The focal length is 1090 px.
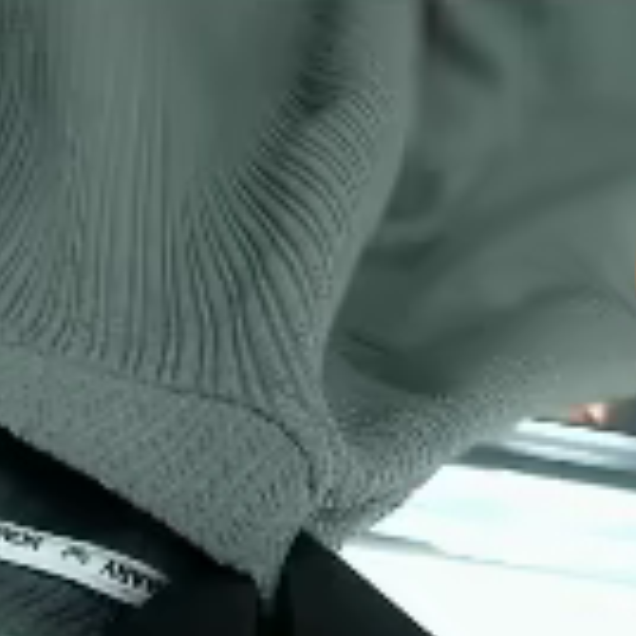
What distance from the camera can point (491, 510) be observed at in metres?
0.483

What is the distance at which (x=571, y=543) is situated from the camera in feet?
1.586

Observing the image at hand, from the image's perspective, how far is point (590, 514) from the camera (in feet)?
1.582

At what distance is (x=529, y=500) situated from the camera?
18.97 inches

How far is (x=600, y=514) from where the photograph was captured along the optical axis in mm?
482

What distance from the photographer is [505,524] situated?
0.483 m

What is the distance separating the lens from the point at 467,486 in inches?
18.96

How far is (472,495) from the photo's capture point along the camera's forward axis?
48.2 cm
